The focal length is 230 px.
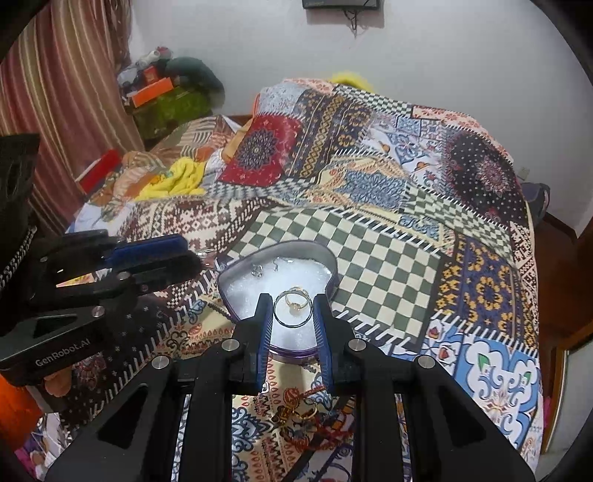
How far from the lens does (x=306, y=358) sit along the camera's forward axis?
0.167 meters

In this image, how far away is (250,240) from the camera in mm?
242

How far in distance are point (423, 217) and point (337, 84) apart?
58.9 centimetres

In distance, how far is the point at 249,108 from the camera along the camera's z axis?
1.425m

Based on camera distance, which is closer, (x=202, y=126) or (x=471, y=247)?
(x=471, y=247)

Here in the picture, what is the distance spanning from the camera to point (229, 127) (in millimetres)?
846

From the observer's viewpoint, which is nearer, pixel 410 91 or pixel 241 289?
pixel 241 289

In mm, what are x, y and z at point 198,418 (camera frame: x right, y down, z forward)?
(-25, 47, 45)

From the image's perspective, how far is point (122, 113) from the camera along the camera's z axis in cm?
117.2

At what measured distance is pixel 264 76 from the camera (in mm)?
1183

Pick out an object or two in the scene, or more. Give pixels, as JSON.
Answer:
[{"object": "thin silver hoop ring", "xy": [293, 324]}]

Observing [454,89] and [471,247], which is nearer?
[471,247]

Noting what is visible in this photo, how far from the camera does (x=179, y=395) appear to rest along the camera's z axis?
0.196 feet

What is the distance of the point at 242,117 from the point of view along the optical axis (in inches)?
32.53

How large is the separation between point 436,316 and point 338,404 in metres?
0.116

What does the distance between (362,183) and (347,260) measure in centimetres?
18.6

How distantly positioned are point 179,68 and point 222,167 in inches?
46.11

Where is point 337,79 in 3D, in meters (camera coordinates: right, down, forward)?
(0.279, -0.951, 1.045)
